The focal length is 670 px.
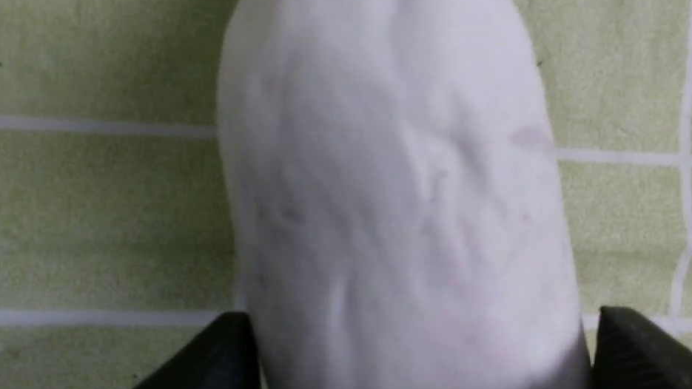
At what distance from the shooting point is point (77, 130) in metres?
0.14

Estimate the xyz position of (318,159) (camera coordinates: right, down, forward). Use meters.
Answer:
(-0.004, -0.005, 0.090)

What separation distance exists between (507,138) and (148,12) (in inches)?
3.17

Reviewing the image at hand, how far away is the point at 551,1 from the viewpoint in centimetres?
14.5

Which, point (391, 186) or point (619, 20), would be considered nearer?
point (391, 186)

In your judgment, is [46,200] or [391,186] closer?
[391,186]

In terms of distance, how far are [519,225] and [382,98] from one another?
2.6cm

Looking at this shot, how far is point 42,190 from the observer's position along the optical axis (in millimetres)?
137

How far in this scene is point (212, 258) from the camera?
5.58 inches

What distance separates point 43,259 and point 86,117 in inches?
1.15

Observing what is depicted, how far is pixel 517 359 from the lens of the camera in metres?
0.09

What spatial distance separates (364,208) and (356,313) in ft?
0.05

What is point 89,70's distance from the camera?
0.14 metres

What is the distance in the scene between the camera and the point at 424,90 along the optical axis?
88mm

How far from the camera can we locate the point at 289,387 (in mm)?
97

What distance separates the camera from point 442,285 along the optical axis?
0.09 meters

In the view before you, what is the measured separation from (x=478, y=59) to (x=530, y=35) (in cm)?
6.1

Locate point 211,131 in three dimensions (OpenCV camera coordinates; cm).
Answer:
(-2.7, -1.3, 13.9)

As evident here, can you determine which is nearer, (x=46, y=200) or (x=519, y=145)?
(x=519, y=145)

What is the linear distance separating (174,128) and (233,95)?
1.81 inches

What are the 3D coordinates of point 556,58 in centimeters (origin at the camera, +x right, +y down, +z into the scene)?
(4.7, -3.0, 14.6)
